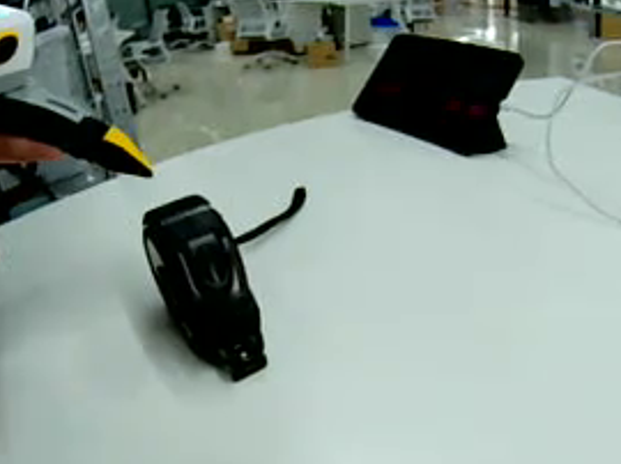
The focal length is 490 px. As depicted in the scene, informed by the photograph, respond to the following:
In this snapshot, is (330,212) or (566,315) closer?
(566,315)

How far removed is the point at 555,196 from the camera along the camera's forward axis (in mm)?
446

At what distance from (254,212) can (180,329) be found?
0.178 m

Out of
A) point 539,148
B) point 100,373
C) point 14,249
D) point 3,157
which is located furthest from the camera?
point 539,148

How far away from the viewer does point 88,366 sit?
11.23 inches

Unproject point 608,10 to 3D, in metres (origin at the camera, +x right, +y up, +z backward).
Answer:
(3.345, 2.593, -4.297)

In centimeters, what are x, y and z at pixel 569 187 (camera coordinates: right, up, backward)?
(27.5, 5.6, -46.5)

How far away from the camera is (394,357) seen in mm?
276

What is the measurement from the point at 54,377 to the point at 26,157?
0.170m

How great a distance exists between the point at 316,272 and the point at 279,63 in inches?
178.12

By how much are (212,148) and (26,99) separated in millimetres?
331

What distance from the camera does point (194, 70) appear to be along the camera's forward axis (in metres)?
4.642

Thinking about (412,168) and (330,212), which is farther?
(412,168)

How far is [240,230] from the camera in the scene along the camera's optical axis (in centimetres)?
42.5

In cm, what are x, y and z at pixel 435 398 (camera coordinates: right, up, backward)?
(7.0, -8.8, -24.7)

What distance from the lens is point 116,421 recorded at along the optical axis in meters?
0.244

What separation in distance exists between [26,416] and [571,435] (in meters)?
0.318

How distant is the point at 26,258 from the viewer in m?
0.427

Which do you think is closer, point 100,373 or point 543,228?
point 100,373

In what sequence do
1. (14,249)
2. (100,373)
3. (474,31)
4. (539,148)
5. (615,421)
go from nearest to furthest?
1. (615,421)
2. (100,373)
3. (14,249)
4. (539,148)
5. (474,31)

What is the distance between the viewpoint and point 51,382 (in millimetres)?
274

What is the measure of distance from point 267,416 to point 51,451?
12.6 cm

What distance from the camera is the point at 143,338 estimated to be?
0.307 metres
